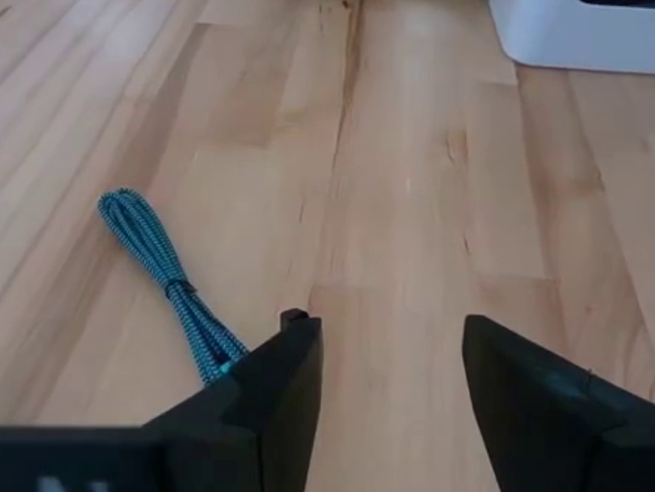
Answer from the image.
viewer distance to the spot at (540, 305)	25.6 centimetres
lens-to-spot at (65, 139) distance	33.5 centimetres
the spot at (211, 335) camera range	23.4 centimetres
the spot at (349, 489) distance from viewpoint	20.1 centimetres
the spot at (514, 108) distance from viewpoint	36.3 centimetres
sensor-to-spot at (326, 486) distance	20.2 centimetres
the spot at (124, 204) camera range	28.1 centimetres
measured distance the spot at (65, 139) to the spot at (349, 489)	29.0 centimetres
